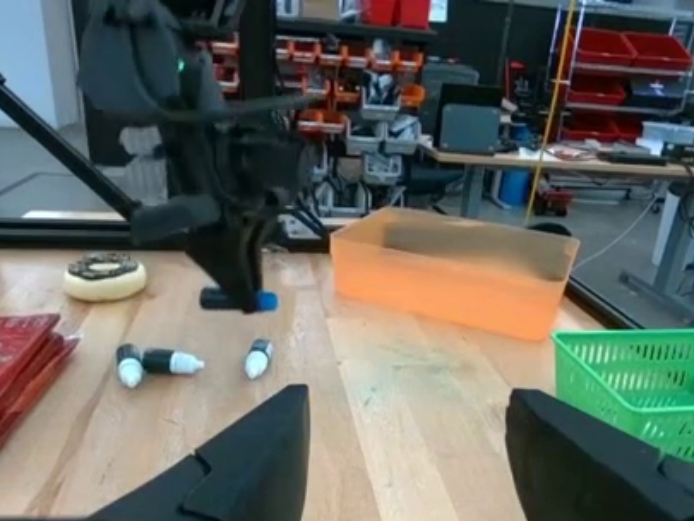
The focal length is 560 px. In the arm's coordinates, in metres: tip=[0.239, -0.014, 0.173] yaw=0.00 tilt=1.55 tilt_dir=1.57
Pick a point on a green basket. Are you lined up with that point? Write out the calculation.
Green basket: at (670, 384)
Going straight down, the gripper lands: below the image
Error right in the image ≈ 0.270 m
Error up in the image ≈ 0.321 m
Image right, in the arm's axes = (cos(yaw), sin(yaw)) = (cos(0.00), sin(0.00)) = (1.000, 0.000)
Image up, in the arm's axes = (-sin(yaw), cos(yaw)) = (0.000, 1.000)
Move = error right * image right + error up * image up = 0.270 * (1.000, 0.000) + 0.321 * (0.000, 1.000) = (0.270, 0.321) m
New position = tip + move = (0.239, -0.014) + (0.270, 0.321) = (0.509, 0.307) m
Distance to move = sqrt(0.270^2 + 0.321^2) = 0.419 m
Lined up (within 0.02 m)? 0.419 >= 0.02, so no
